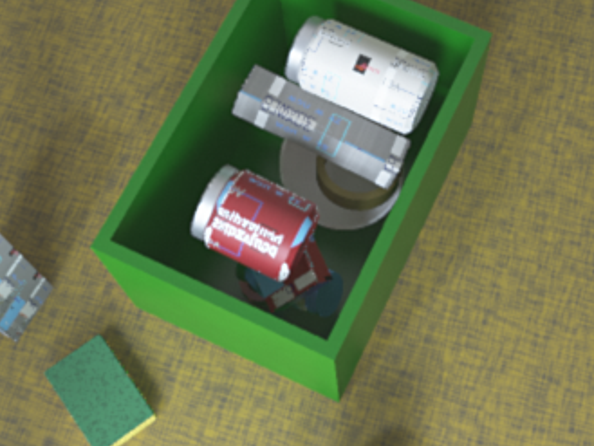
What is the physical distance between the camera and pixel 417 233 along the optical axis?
48.00 inches

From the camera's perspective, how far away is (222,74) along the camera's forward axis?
1127 mm

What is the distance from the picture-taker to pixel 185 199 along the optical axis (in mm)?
1186

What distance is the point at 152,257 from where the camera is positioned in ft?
3.824

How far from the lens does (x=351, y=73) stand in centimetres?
106.6

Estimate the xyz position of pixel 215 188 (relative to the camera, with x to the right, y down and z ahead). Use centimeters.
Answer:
(-7.8, -3.3, 101.8)

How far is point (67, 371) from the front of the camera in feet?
3.886

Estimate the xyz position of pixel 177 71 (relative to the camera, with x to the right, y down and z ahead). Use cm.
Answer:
(-14.9, -19.1, 133.2)

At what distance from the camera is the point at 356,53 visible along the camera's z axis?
106.7 centimetres

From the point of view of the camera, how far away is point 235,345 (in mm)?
1153

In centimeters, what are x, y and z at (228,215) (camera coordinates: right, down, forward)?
(-6.5, -0.7, 101.1)

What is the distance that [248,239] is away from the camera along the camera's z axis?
1011 mm
